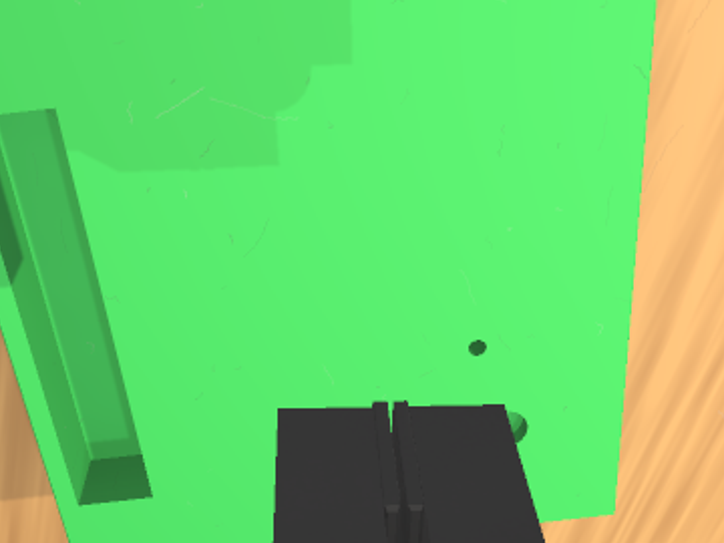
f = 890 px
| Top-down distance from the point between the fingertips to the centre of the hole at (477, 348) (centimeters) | 4 |
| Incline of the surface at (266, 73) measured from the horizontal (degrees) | 0 |
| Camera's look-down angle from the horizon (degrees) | 64 |
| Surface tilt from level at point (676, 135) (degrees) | 0 |
